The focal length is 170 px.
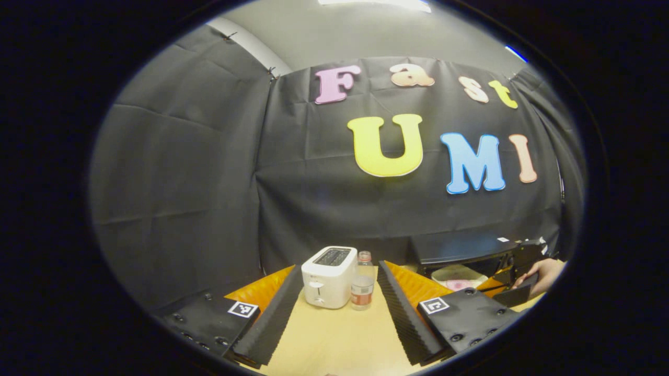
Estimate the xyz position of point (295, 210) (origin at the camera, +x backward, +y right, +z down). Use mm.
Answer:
(-796, -193, 105)

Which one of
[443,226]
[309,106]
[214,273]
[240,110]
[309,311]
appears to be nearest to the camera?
[309,311]

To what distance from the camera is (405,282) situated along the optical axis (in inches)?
3.87

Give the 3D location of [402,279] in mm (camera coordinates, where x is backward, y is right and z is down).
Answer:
(-104, 52, 77)

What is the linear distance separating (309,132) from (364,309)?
0.92 m

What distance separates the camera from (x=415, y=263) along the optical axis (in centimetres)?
38.3

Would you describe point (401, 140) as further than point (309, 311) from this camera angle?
Yes

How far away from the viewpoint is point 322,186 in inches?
30.27

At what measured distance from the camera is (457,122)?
2.014 feet

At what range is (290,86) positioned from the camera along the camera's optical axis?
0.94 meters

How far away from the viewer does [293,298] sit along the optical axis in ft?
0.34

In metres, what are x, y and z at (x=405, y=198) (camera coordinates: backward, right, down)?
(-0.683, 0.308, 0.036)

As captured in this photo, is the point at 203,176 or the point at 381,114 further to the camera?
the point at 381,114

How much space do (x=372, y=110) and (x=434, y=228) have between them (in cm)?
72.5

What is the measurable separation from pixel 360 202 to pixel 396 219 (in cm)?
18.3

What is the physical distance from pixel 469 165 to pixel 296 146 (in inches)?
34.39

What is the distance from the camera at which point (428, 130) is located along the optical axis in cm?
66.4

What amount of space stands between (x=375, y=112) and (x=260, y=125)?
647 millimetres

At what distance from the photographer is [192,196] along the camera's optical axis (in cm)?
46.0

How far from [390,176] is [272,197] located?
1.904ft

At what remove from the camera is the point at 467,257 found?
0.29 m

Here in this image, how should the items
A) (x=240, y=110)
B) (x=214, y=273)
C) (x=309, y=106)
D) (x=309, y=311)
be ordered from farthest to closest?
(x=309, y=106), (x=240, y=110), (x=214, y=273), (x=309, y=311)

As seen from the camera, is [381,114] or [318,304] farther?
[381,114]
